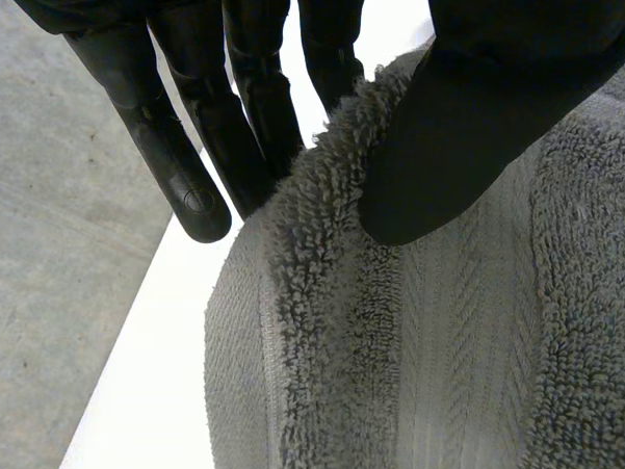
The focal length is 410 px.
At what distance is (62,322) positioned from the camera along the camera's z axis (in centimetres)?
60.3

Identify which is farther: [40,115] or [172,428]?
[40,115]

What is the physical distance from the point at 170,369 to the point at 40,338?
0.252 meters

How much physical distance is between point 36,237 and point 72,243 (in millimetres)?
46

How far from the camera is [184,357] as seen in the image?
0.457 meters

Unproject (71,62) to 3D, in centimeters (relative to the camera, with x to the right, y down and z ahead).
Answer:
(-38.1, -27.1, 64.4)

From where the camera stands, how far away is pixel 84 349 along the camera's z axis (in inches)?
24.35

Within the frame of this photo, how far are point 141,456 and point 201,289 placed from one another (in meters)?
0.188

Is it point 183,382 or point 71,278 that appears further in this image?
point 71,278

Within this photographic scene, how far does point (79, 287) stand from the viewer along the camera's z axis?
2.038 feet

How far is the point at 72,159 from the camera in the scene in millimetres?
632

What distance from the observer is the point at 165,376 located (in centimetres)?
47.0

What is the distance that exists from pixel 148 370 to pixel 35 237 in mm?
268

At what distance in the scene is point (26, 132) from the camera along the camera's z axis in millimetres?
596

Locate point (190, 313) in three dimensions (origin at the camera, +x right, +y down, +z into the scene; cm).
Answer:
(-14.7, 9.6, 49.6)

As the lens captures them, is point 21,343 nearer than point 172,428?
No

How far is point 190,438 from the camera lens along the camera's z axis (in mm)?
379

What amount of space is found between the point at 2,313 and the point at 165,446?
33.5cm

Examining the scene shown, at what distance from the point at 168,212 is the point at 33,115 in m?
0.242

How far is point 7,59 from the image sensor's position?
589 millimetres

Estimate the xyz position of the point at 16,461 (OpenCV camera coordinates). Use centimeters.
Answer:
(-40.3, 30.8, 55.4)
